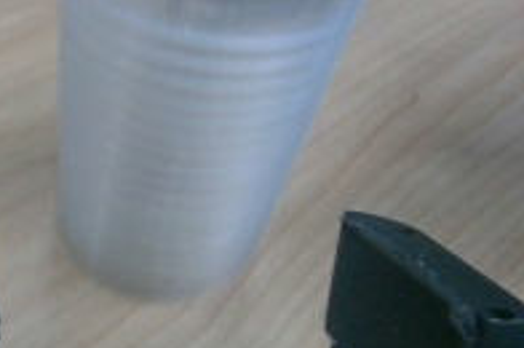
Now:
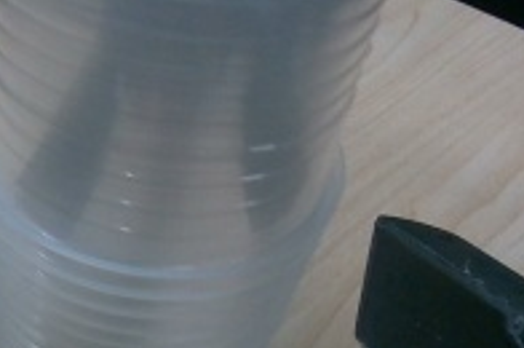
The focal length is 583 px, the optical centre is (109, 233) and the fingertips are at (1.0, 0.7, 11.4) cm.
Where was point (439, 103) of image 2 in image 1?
[449, 1]
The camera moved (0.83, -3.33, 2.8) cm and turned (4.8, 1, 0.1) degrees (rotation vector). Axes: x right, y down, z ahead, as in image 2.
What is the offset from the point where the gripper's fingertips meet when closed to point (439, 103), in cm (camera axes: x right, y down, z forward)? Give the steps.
Same point in image 1: (449, 1)
Lens distortion: small
Corrected for the turn = (449, 1) rotated by (-4.8, -1, -0.1) degrees = (426, 57)
Shift in y = 57 - 103 = -46 px
Pixels from centre = 57 - 233 = -176 px
Depth = (focal length · move down - pixels from centre · move ahead) / shift = (583 · (-3.33) - (-176) · 2.8) / (-46) = (-1941.39 - (-492.8)) / (-46) = -1448.59 / (-46) = 31.5 cm
Right of the camera ≈ 18.0 cm
Down from the camera ≈ -7.1 cm
From the fingertips = (right, down, depth) - fingertips = (18.0, -7.1, 31.5) - (1.0, 0.7, 11.4) = (17.0, -7.8, 20.1) cm
Would the fingertips close on that exact spot? no
